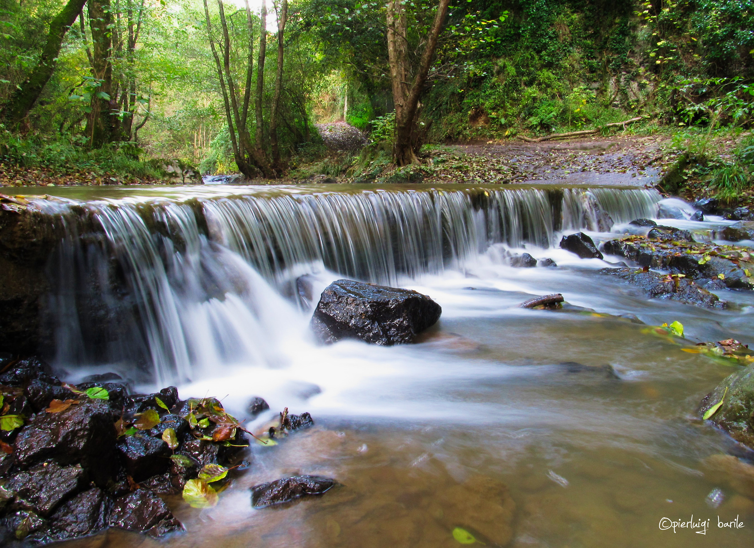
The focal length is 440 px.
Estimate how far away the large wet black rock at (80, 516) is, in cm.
211.1
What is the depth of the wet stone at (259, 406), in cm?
327.3
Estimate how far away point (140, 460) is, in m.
2.44
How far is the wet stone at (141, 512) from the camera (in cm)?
215.6
